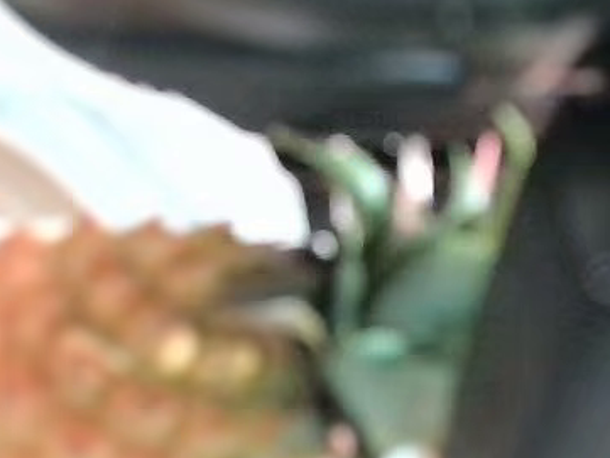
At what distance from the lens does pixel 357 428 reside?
9.8 cm

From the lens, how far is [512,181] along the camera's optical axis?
0.205 feet

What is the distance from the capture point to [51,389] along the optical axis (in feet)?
0.356

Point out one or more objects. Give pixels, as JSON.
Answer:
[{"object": "knobbly rind", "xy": [93, 394]}]

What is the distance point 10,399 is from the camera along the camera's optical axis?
109 millimetres

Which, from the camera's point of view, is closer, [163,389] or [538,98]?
[538,98]

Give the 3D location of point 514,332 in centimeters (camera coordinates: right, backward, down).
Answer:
(2.4, -5.7, 1.2)

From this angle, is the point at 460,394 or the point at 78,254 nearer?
the point at 460,394

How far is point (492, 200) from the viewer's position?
0.091 meters

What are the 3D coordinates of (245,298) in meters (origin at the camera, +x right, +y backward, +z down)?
(-0.012, -0.110, 0.014)

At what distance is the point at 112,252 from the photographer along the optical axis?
4.60 inches

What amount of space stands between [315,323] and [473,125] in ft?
0.181

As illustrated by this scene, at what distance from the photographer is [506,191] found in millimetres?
66

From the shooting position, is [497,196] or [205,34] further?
[497,196]

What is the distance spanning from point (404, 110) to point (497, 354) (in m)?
0.032

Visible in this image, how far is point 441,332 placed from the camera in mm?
85

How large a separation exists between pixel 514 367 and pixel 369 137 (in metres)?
0.036
